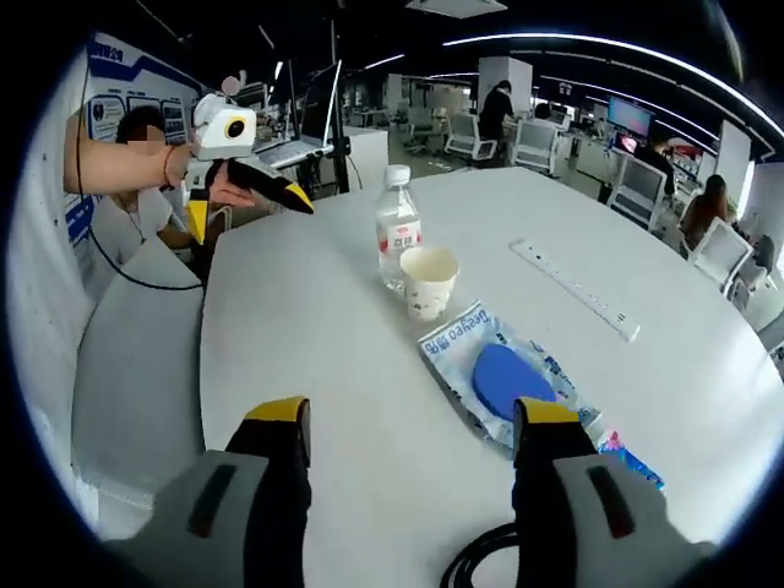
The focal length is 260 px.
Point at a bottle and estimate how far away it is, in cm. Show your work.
Pixel: (398, 226)
Opposite edges: (376, 227), (420, 227)
Apparent size = 420 - 376 = 44 px
Real size ≈ 5.6 cm
Distance = focal length × real size / apparent size = 260 × 5.6 / 44 = 33.1 cm
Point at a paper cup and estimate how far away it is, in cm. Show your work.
Pixel: (429, 268)
Opposite edges: (429, 248), (429, 320)
Apparent size = 320 - 248 = 72 px
Real size ≈ 9.2 cm
Distance = focal length × real size / apparent size = 260 × 9.2 / 72 = 33.2 cm
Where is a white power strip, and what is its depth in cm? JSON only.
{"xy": [614, 317], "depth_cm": 32.3}
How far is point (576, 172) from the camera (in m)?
3.987
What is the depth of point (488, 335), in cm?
30.6
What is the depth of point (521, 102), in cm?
379.9
